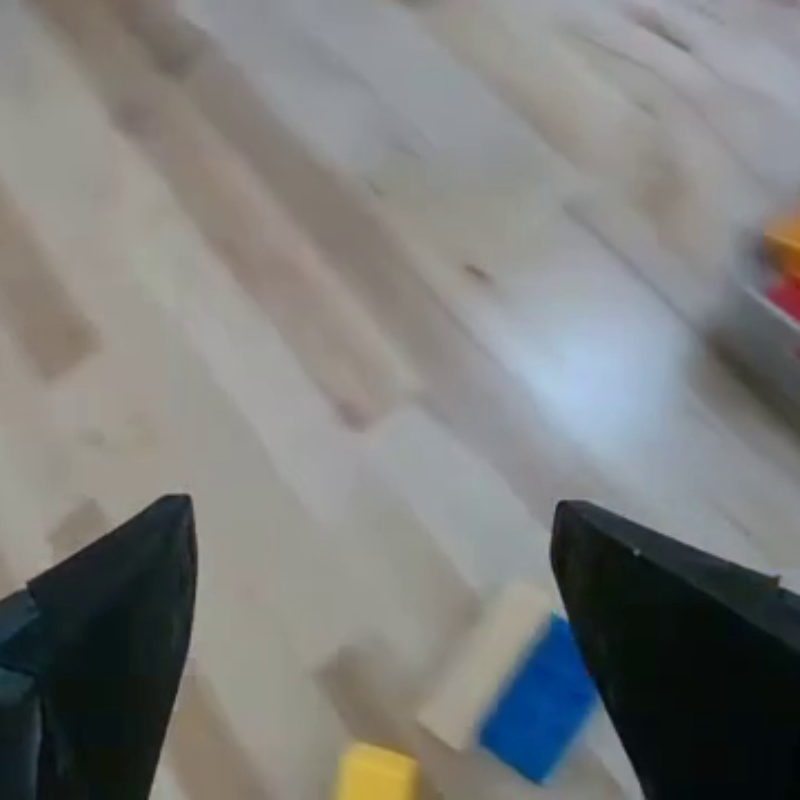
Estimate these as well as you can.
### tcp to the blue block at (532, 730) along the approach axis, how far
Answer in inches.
5.5 inches

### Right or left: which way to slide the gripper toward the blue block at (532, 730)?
Right

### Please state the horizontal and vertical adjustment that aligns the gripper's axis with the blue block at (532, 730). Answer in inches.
Right: 3.2 inches, then down: 7.0 inches

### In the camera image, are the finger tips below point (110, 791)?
No

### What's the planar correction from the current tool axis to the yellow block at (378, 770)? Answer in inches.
Right: 0.7 inches, then down: 8.0 inches

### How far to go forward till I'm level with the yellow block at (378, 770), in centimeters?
14.0 centimeters

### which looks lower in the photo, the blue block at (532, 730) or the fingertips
The blue block at (532, 730)

